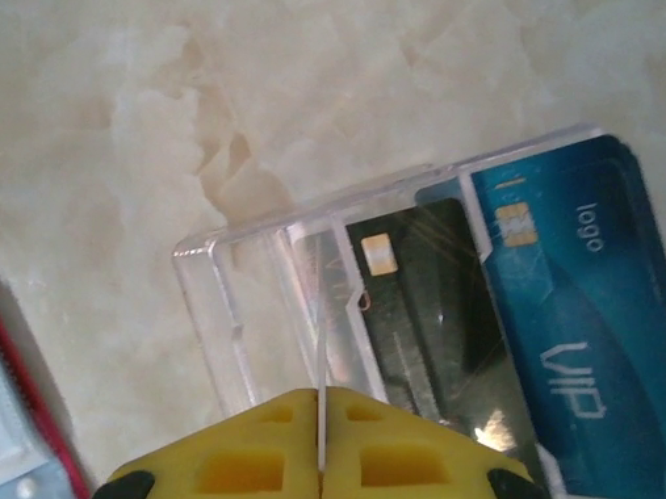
- the glossy blue card located at <589, 347> lateral offset from jaws: Right 2.7 inches
- the dark card located at <418, 307> along-axis distance ahead of gripper: 1.7 inches
- the glossy blue card located at <589, 347> forward distance from tips along the gripper's axis: 1.3 inches
- the dark card located at <418, 307> left/right from fingers: Right 1.1 inches
